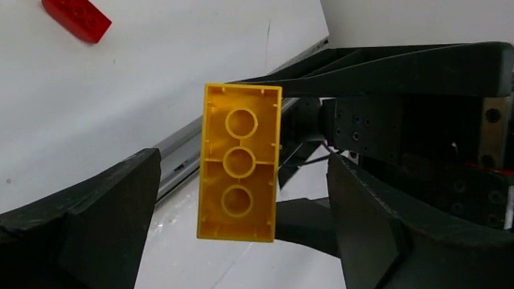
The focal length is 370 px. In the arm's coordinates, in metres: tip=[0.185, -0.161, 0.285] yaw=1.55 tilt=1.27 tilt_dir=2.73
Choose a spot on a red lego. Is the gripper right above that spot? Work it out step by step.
Red lego: pixel (65, 4)
Going straight down, the gripper lands at: (235, 159)
Offset right in the picture: about 0.024 m (measured parallel to the ground, though from here the point appears left of the landing spot)
Offset up in the picture: about 0.165 m
Picture right, in the arm's axes = (cos(yaw), sin(yaw)) = (cos(1.55), sin(1.55)) = (0.021, 1.000)
Picture up, in the arm's axes = (-sin(yaw), cos(yaw)) = (-1.000, 0.021)
Move = offset right * picture right + offset up * picture up = 0.024 * (0.021, 1.000) + 0.165 * (-1.000, 0.021) = (-0.164, 0.027) m
New position = tip + move = (0.185, -0.161) + (-0.164, 0.027) = (0.021, -0.134) m
Distance to move = sqrt((-0.164)^2 + 0.027^2) = 0.166 m
Lined up (within 0.02 m)? 0.166 >= 0.02, so no
